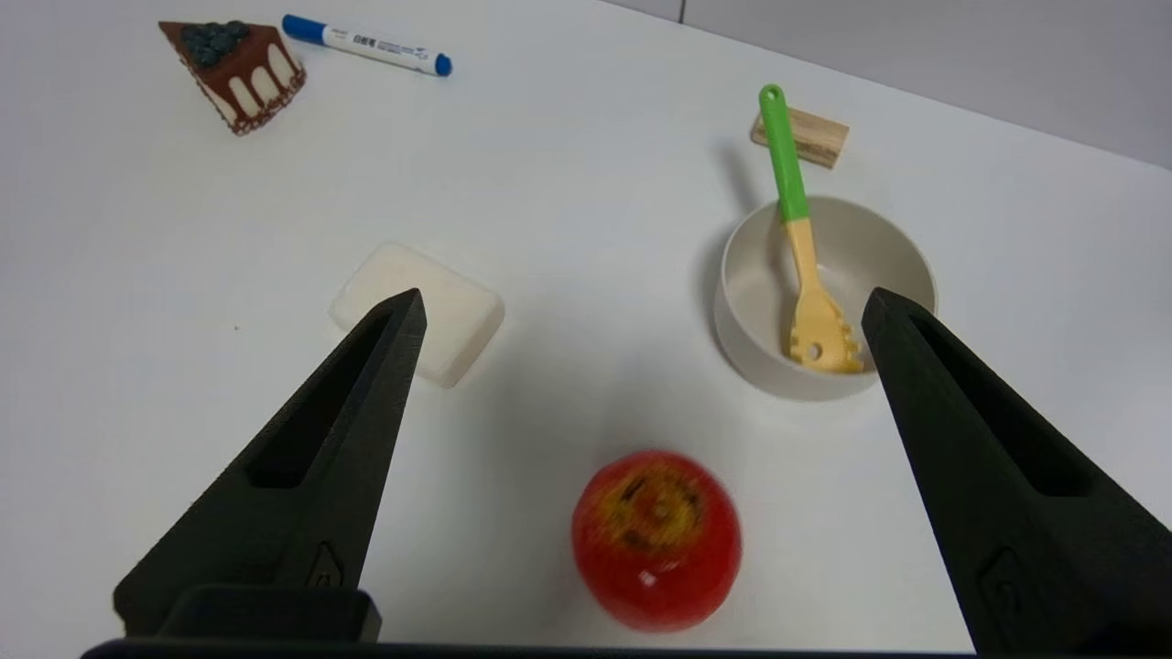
| object width the red apple | 0.071 meters |
| distant one of the red apple, the bowl | the bowl |
| the spoon depth from viewpoint | 0.348 meters |
